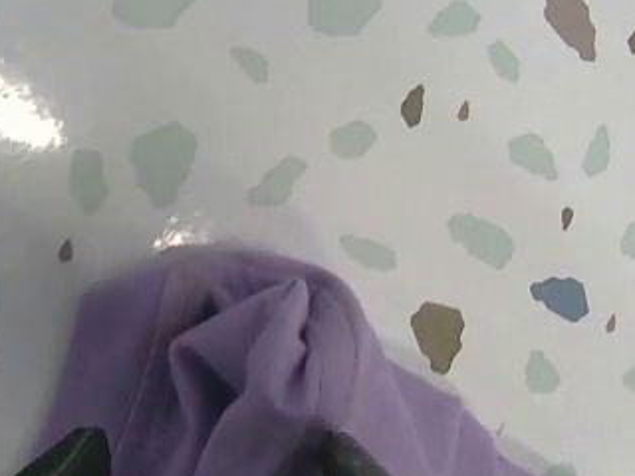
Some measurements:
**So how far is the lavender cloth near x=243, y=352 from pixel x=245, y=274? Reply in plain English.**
~2.5cm

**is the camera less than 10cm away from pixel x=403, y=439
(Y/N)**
N

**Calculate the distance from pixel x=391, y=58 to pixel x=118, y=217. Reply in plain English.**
approx 7.8cm

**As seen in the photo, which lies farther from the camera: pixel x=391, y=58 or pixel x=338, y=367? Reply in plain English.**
It would be pixel x=391, y=58.

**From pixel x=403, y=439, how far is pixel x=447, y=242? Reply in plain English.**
Around 5.4cm.

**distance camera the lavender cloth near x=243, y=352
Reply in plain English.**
Close to 15.8cm.

